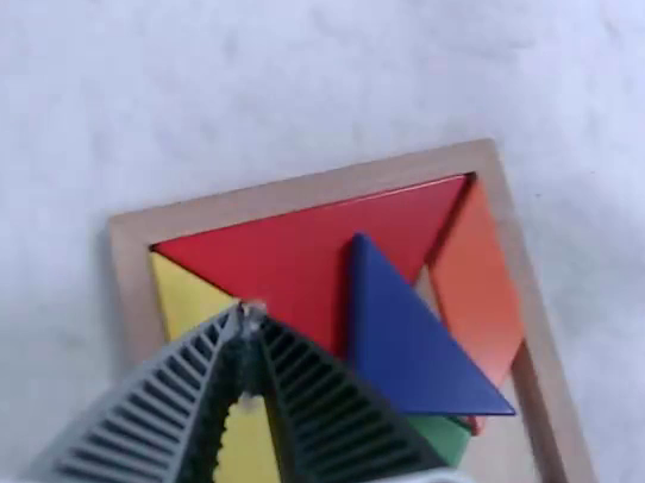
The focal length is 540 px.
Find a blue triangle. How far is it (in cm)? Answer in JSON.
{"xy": [404, 352], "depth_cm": 13.8}
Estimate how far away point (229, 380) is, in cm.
11.2
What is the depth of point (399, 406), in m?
0.135
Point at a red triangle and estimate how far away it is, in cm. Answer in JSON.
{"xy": [285, 262], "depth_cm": 14.0}
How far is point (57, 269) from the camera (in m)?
0.136
